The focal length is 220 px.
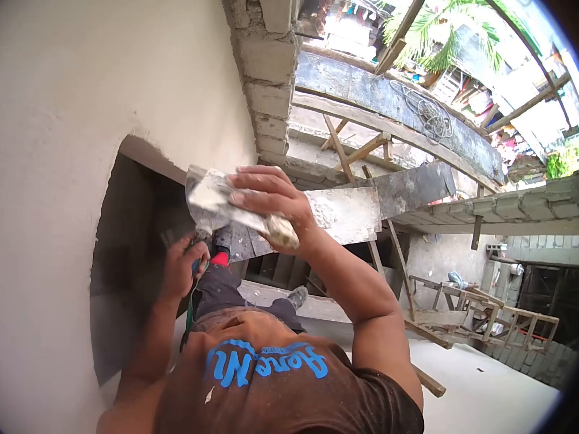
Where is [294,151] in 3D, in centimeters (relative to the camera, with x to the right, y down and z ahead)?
(6.6, -80.0, 267.0)

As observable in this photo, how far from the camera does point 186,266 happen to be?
366 millimetres

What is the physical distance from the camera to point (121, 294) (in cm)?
149.3

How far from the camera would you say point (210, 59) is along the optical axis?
332 millimetres

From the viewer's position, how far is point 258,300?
55.02 inches

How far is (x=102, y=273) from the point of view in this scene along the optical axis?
49.34 inches

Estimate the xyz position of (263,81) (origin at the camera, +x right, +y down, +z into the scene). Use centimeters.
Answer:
(-7.6, -43.9, 62.5)

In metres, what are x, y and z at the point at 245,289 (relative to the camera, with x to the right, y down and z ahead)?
(-0.272, 0.457, 1.329)

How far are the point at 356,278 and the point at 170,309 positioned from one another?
345mm

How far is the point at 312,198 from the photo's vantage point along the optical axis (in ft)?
4.682

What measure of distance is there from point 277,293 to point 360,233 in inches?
26.31

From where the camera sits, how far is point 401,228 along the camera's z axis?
2547mm

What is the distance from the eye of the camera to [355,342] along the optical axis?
323mm

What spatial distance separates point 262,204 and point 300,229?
0.065 m

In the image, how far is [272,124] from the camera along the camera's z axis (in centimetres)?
93.1
